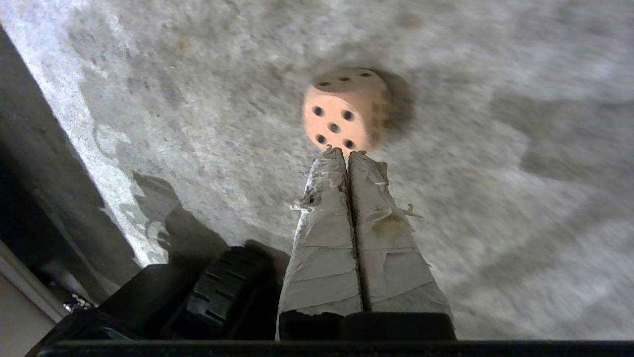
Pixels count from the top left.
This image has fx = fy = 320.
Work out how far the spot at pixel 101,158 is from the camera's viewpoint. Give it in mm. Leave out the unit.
509

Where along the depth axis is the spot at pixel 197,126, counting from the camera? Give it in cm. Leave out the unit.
36

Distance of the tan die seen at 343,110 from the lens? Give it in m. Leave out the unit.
0.21

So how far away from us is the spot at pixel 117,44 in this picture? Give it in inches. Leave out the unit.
13

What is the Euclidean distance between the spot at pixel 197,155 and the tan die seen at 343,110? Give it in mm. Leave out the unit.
248

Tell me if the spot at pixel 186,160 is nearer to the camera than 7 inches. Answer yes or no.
no

